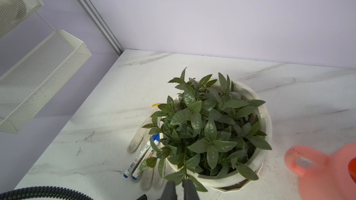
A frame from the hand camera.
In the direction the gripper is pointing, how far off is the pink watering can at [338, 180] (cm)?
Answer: 4.3 cm forward.
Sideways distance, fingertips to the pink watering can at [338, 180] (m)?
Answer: Approximately 0.182 m right.
